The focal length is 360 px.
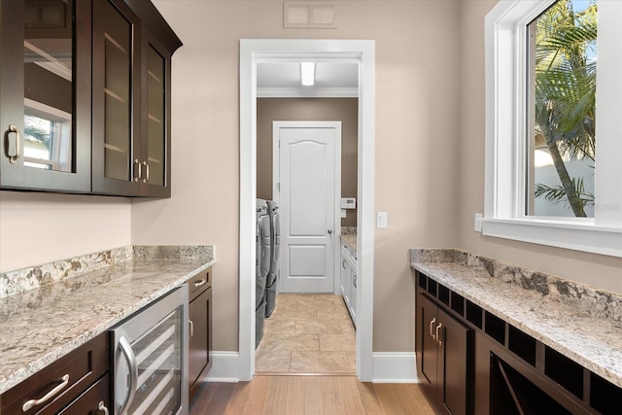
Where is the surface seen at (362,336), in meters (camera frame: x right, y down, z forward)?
(0.35, 0.90, 2.48)

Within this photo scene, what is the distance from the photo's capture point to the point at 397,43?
2.46 meters

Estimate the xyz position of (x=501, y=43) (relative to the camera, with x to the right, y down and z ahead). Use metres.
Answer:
(1.08, -0.93, 2.02)

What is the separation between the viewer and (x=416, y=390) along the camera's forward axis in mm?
2363

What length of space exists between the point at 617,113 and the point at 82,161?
199cm

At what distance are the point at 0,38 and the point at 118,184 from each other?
2.51 ft

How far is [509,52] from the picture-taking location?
79.6 inches

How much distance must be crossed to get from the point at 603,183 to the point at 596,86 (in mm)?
379

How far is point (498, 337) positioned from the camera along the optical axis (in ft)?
4.62

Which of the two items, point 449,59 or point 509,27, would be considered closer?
point 509,27

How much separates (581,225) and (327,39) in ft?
6.15

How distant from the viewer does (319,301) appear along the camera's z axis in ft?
14.7

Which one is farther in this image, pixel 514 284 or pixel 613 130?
pixel 514 284

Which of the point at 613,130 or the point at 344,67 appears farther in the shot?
the point at 344,67

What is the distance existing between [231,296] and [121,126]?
130 centimetres

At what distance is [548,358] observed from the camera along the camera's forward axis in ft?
3.61

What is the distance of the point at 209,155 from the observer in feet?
8.04

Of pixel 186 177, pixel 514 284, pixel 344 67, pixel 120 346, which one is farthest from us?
pixel 344 67

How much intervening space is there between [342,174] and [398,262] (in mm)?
2489

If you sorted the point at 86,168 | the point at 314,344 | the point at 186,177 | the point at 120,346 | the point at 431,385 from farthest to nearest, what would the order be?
1. the point at 314,344
2. the point at 186,177
3. the point at 431,385
4. the point at 86,168
5. the point at 120,346

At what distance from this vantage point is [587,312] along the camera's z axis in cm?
131

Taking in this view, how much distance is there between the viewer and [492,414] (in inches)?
55.3

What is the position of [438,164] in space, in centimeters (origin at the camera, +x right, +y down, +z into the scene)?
(89, -30, 247)
